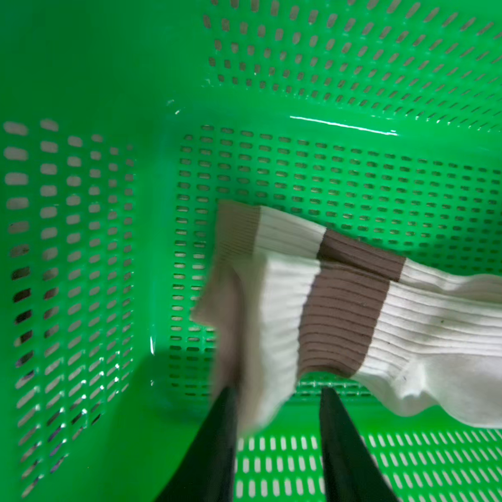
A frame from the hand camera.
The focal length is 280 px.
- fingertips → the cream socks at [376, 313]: 3.8in
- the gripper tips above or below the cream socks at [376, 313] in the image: below
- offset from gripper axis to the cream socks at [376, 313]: right by 2.2in / down by 1.0in
